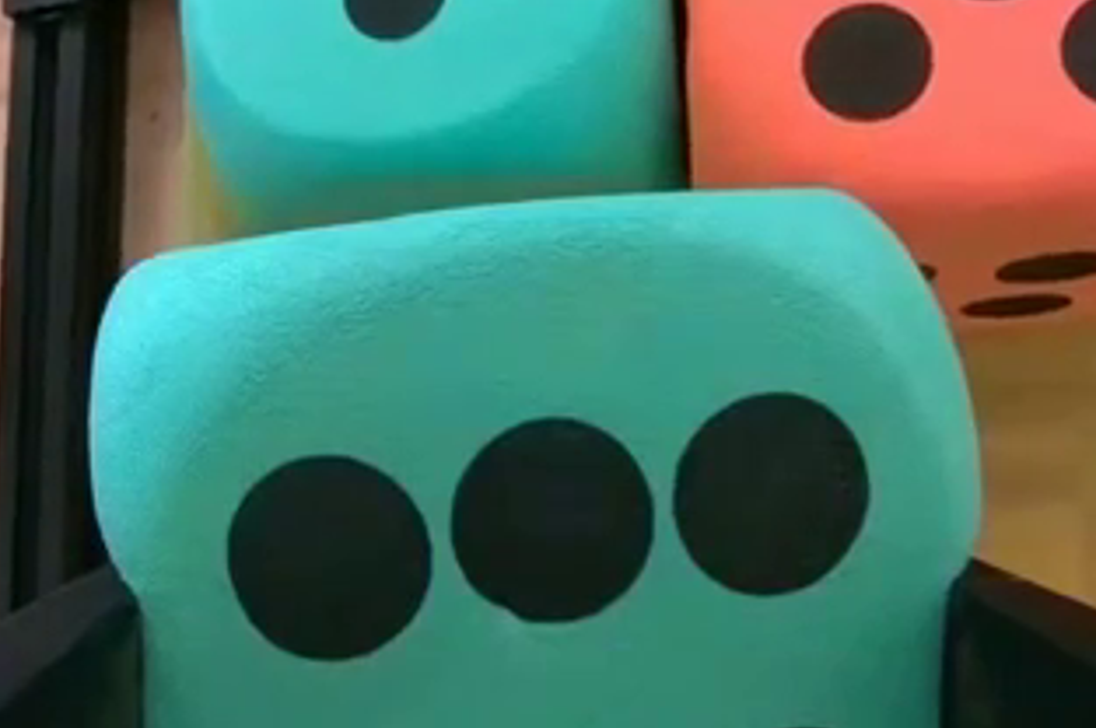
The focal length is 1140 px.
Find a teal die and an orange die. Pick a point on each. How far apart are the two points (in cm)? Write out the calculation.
Teal die: pixel (533, 596), depth ≈ 9.4 cm
Orange die: pixel (996, 12), depth ≈ 14.8 cm
Difference in the image plane ≈ 9.4 cm
Depth difference = 14.8 - 9.4 = 5.4 cm
Distance = √(difference in the image plane² + depth difference²) = √(9.4² + 5.4²) = 10.8 cm
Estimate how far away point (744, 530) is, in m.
0.094
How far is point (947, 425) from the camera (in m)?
0.095
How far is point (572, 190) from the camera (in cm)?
16.7
